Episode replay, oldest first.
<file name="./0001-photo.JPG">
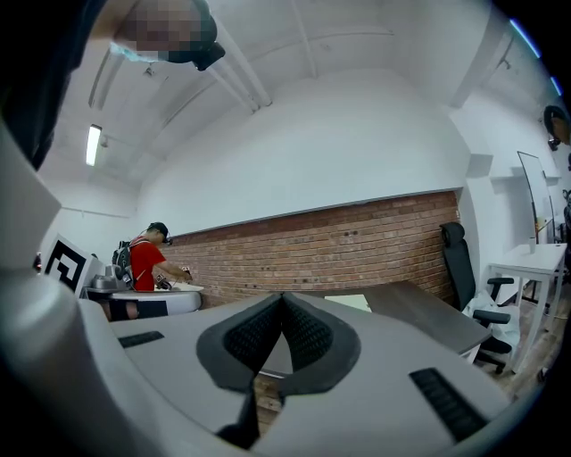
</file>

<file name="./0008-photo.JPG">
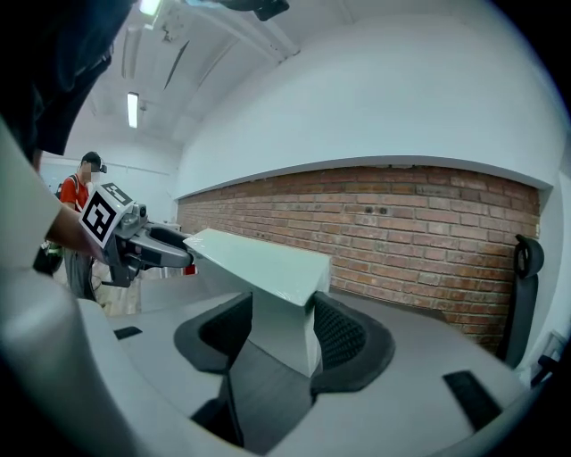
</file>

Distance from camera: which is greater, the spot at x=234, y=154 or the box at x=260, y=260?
Between the spot at x=234, y=154 and the box at x=260, y=260, the one lying at greater depth is the spot at x=234, y=154.
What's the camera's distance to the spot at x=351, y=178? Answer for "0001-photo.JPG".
Along the camera's viewing axis, the spot at x=351, y=178 is 0.925 meters out.
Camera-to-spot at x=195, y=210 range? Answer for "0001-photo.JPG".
The camera sees the spot at x=195, y=210 at a depth of 1.480 meters.
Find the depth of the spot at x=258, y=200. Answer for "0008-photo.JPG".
Measured from the camera, the spot at x=258, y=200 is 1.122 meters away.
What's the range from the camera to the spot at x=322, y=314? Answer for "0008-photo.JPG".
Looking through the camera, the spot at x=322, y=314 is about 0.076 meters away.
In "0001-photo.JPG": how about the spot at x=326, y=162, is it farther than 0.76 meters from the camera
Yes.
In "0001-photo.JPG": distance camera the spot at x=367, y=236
Along the camera's viewing axis, the spot at x=367, y=236 is 0.974 meters out.
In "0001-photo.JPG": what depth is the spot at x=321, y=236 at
The spot at x=321, y=236 has a depth from the camera of 1.098 meters.
